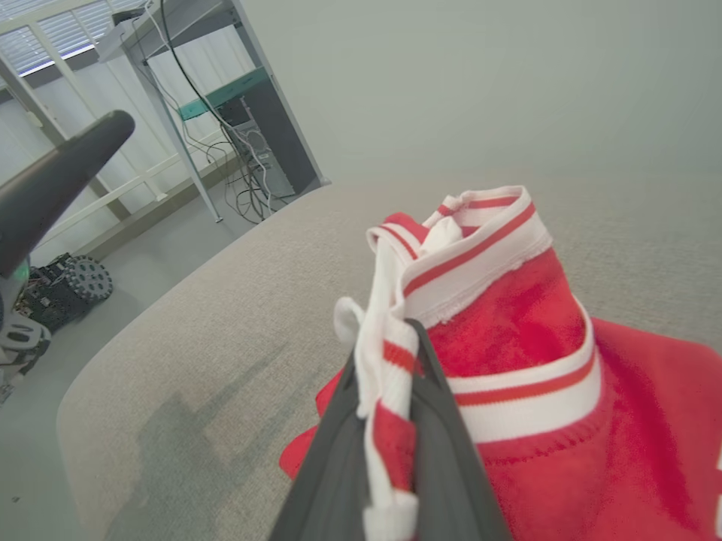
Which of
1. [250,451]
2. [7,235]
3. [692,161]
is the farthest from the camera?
[692,161]

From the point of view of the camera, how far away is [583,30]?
1.589ft

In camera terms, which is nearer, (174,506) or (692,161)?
(174,506)

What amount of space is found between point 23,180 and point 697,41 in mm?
643

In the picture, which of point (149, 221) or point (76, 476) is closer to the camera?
point (76, 476)

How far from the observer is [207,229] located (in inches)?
72.34

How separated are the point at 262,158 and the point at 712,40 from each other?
4.536 ft

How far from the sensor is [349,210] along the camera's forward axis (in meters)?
0.495

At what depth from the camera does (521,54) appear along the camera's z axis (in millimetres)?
551

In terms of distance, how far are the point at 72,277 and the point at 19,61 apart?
117.2 centimetres

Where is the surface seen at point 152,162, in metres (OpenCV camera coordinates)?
(-1.166, -0.599, 2.199)

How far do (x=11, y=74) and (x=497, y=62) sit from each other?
2.383 meters

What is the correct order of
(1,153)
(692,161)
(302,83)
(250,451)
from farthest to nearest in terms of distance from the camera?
(1,153)
(302,83)
(692,161)
(250,451)

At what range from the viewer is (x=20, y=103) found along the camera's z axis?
6.331 feet

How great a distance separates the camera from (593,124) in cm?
53.8

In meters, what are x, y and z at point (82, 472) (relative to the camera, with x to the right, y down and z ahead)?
(-0.229, 0.166, 0.300)

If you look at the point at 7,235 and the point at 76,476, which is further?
the point at 76,476

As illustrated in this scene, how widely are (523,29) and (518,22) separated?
1.1 centimetres

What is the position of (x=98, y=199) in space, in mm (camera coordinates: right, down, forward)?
(-1401, -375, 2089)

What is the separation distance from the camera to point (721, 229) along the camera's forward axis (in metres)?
0.218

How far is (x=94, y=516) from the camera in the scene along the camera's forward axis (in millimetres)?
262

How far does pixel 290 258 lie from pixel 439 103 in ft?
1.445

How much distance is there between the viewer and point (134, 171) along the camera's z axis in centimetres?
217.1
